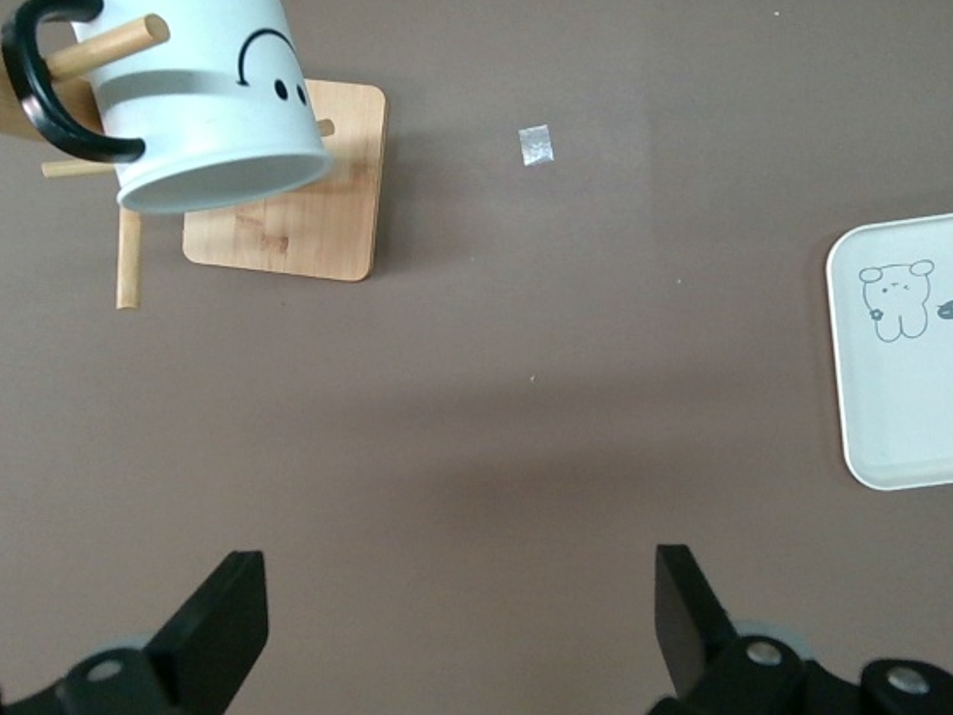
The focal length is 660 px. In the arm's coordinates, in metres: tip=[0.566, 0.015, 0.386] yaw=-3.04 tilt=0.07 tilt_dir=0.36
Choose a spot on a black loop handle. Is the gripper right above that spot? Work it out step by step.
Black loop handle: pixel (29, 75)
Where the gripper would land: (525, 338)
Error right in the picture ~ -0.154 m
Error up in the picture ~ 0.139 m
Picture right, in the arm's axes = (cos(yaw), sin(yaw)) = (cos(-3.04), sin(-3.04)) = (-0.995, -0.101)
Picture up, in the arm's axes = (-sin(yaw), cos(yaw)) = (0.101, -0.995)
Move = error right * picture right + error up * picture up = -0.154 * (-0.995, -0.101) + 0.139 * (0.101, -0.995) = (0.167, -0.123) m
Target = tip + move = (0.566, 0.015) + (0.167, -0.123) = (0.733, -0.108) m
Distance to move = sqrt(0.167**2 + (-0.123)**2) = 0.207 m
Lined up (within 0.02 m)? 0.207 >= 0.02, so no
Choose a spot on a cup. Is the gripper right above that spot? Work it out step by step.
Cup: pixel (207, 116)
Where the gripper would land: (525, 338)
Error right in the picture ~ -0.108 m
Error up in the picture ~ 0.130 m
Picture right, in the arm's axes = (cos(yaw), sin(yaw)) = (cos(-3.04), sin(-3.04)) = (-0.995, -0.101)
Picture up, in the arm's axes = (-sin(yaw), cos(yaw)) = (0.101, -0.995)
Move = error right * picture right + error up * picture up = -0.108 * (-0.995, -0.101) + 0.130 * (0.101, -0.995) = (0.121, -0.118) m
Target = tip + move = (0.566, 0.015) + (0.121, -0.118) = (0.687, -0.103) m
Distance to move = sqrt(0.121**2 + (-0.118)**2) = 0.169 m
Lined up (within 0.02 m)? 0.169 >= 0.02, so no
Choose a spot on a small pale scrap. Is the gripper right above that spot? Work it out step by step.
Small pale scrap: pixel (537, 147)
Where the gripper would land: (525, 338)
Error right in the picture ~ 0.013 m
Error up in the picture ~ 0.155 m
Picture right, in the arm's axes = (cos(yaw), sin(yaw)) = (cos(-3.04), sin(-3.04)) = (-0.995, -0.101)
Picture up, in the arm's axes = (-sin(yaw), cos(yaw)) = (0.101, -0.995)
Move = error right * picture right + error up * picture up = 0.013 * (-0.995, -0.101) + 0.155 * (0.101, -0.995) = (0.003, -0.156) m
Target = tip + move = (0.566, 0.015) + (0.003, -0.156) = (0.569, -0.141) m
Distance to move = sqrt(0.003**2 + (-0.156)**2) = 0.156 m
Lined up (within 0.02 m)? 0.156 >= 0.02, so no
